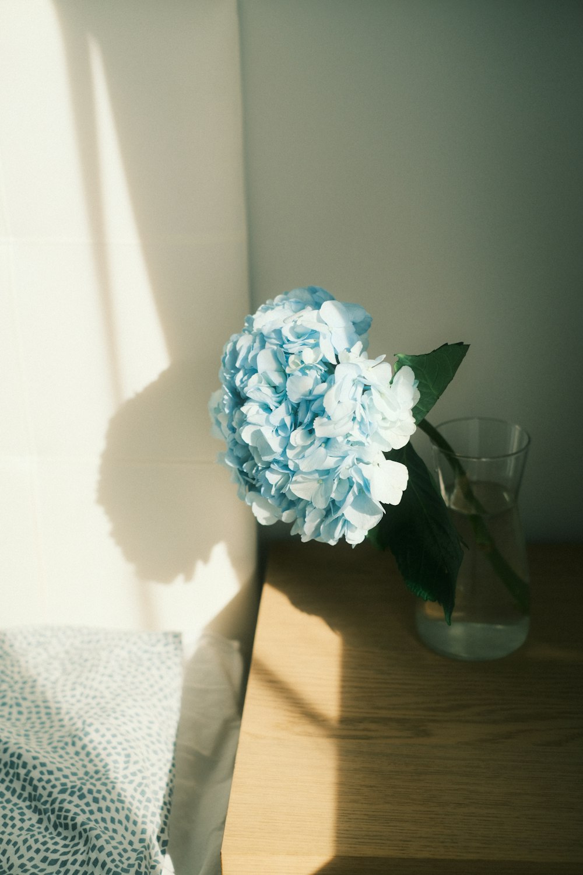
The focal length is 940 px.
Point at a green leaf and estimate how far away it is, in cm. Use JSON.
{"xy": [422, 535], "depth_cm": 66.2}
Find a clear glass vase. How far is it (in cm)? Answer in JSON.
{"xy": [484, 539], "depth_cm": 73.4}
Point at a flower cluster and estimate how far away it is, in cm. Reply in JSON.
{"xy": [313, 417], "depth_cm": 60.8}
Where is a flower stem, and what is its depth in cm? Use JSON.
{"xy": [481, 522], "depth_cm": 73.2}
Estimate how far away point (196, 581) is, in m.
0.876
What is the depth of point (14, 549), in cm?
87.1
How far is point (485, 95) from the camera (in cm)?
76.7
